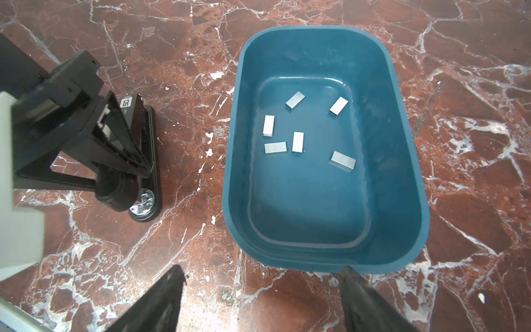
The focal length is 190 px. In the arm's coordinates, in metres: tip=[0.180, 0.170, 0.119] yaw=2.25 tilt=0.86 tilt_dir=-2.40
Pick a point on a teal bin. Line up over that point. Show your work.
Teal bin: pixel (229, 172)
Spot straight below the gripper: (261, 266)
Error right in the image ≈ -0.026 m
Error up in the image ≈ 0.070 m
Image right, in the arm's axes = (cos(yaw), sin(yaw)) = (cos(2.25), sin(2.25)) = (-0.628, 0.778)
Image up, in the arm's axes = (-sin(yaw), cos(yaw)) = (-0.778, -0.628)
Move = error right × image right + error up × image up = -0.026 × (-0.628, 0.778) + 0.070 × (-0.778, -0.628) = (-0.038, -0.064) m
New position = tip + move = (0.180, 0.170) + (-0.038, -0.064) = (0.142, 0.106) m
Length of the move = √((-0.038)² + (-0.064)²) = 0.074 m
Lined up already (within 0.02 m)? 0.074 ≥ 0.02, so no
